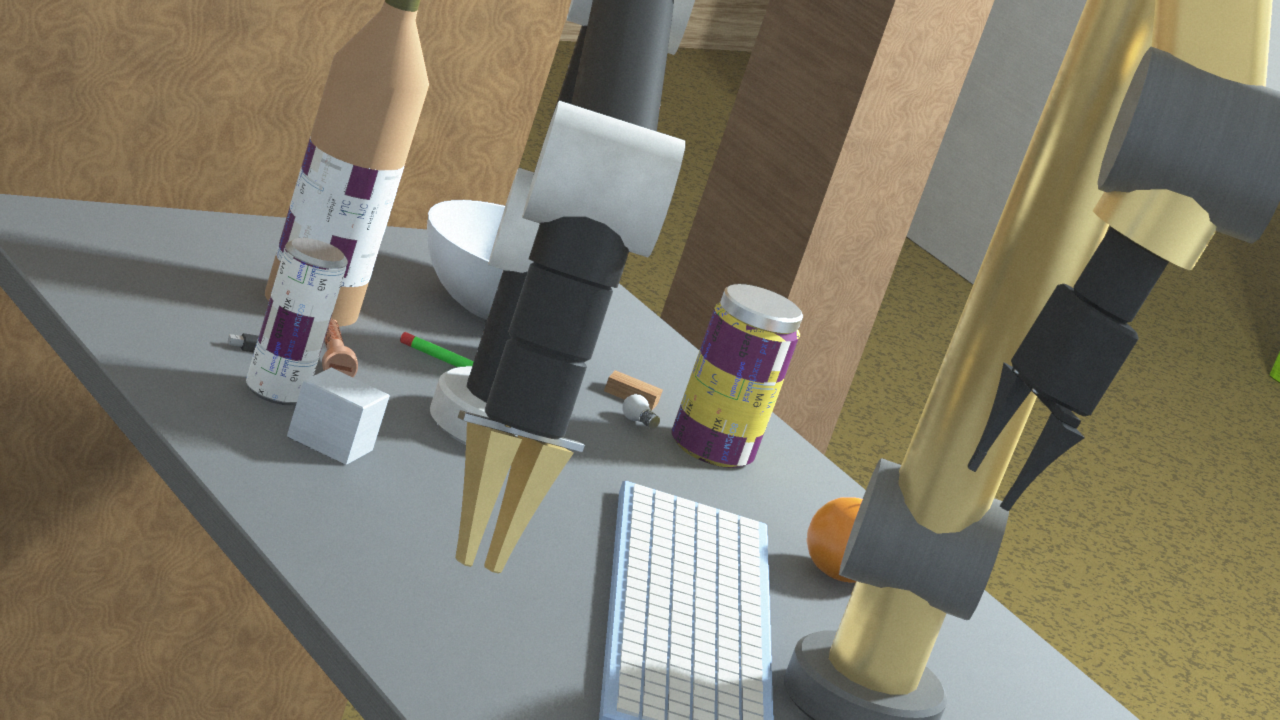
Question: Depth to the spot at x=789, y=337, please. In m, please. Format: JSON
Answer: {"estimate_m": 2.58}

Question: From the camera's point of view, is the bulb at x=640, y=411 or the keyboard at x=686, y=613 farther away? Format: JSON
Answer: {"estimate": "bulb"}

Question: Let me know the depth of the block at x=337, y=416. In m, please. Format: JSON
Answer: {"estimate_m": 2.36}

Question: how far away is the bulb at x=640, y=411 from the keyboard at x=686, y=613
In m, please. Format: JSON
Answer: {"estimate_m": 0.40}

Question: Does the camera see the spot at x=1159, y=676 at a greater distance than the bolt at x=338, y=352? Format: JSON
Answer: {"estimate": true}

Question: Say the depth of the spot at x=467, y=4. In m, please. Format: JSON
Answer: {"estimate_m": 3.03}

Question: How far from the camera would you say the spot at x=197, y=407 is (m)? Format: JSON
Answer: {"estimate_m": 2.38}

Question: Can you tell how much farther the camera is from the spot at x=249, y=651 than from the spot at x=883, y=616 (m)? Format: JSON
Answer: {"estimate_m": 1.10}

